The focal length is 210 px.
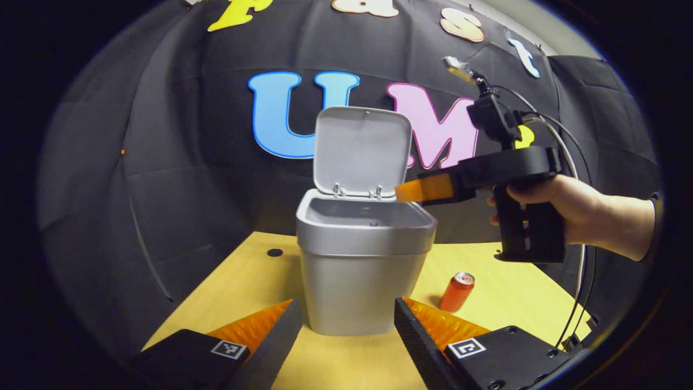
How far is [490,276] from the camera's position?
54.1cm

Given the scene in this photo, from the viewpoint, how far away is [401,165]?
423mm

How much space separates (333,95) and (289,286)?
24.07 inches

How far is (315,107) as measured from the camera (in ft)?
1.802

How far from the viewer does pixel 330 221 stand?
0.467 meters

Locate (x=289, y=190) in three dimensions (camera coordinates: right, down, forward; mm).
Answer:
(-187, -18, 662)

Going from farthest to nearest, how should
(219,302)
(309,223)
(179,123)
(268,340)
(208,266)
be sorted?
(208,266) > (179,123) > (219,302) > (309,223) > (268,340)

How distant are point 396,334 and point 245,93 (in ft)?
2.693

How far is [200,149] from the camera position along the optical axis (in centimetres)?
58.0

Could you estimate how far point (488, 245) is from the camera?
771 millimetres

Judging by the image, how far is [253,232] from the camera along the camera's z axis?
0.749 m

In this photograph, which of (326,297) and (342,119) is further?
(342,119)

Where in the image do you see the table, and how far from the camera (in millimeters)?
(505,290), 455 millimeters

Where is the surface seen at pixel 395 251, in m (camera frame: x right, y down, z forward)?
(0.065, 0.084, 0.261)

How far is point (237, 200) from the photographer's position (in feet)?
2.227

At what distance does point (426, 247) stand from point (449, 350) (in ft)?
0.738

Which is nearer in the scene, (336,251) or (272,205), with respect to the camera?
(336,251)

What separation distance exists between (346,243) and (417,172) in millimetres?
469
